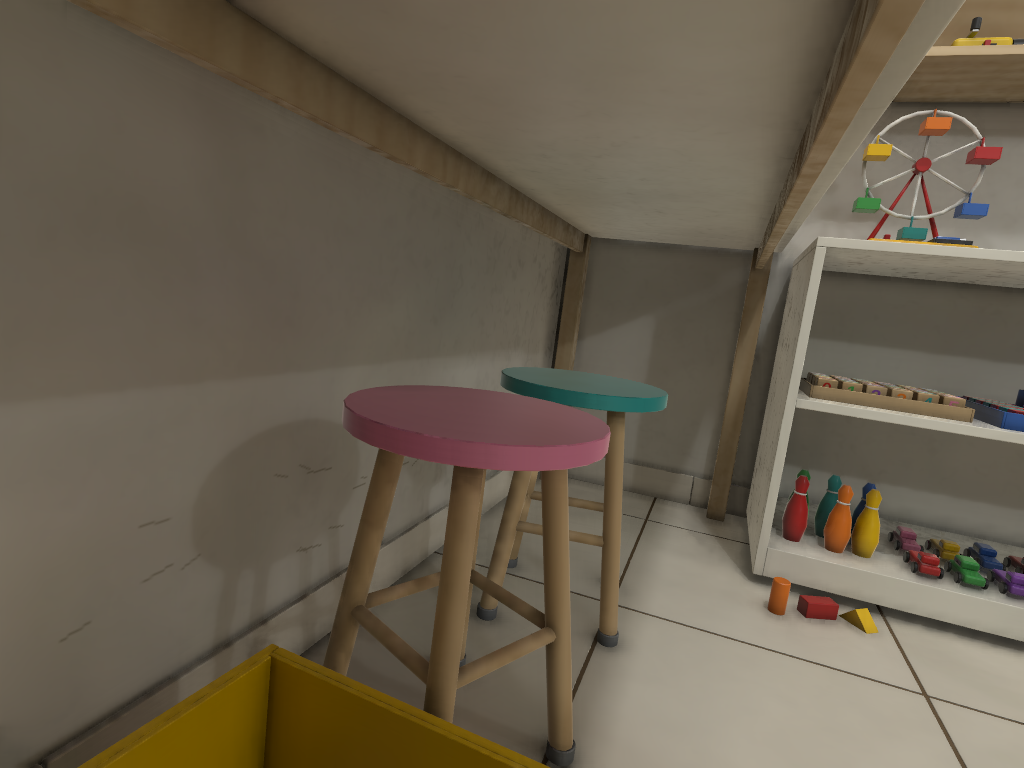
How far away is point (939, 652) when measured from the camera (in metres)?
0.984

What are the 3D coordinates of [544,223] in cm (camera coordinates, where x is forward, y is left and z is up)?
(122.9, -6.9, 33.9)

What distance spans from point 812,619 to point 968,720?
257mm

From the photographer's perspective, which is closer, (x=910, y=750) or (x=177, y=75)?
(x=177, y=75)

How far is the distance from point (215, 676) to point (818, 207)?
1.544m

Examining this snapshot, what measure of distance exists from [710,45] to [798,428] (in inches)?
49.85

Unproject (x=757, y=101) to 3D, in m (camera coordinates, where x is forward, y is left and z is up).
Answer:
(0.512, -0.216, 0.248)

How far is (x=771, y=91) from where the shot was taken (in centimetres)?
48.7

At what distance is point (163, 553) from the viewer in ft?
1.816

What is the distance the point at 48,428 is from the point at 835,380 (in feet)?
3.957

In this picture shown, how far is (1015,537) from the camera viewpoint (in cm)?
134.6

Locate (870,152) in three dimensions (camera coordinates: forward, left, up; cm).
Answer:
(117.4, -72.3, 46.7)

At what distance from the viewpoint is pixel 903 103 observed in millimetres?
1359

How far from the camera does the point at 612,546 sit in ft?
2.872

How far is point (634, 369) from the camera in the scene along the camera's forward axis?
163.1 centimetres

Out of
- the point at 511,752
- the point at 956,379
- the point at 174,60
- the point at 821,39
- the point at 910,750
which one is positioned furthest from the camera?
the point at 956,379

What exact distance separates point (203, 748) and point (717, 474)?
1.292 meters

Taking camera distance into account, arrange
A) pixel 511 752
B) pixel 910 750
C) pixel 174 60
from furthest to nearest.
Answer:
pixel 910 750
pixel 174 60
pixel 511 752

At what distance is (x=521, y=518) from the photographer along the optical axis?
1070mm

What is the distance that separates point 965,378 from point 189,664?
63.19 inches

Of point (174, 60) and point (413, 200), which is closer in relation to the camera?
point (174, 60)

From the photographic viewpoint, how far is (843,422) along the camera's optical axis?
1447 millimetres

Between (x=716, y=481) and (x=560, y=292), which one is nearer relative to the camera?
(x=716, y=481)
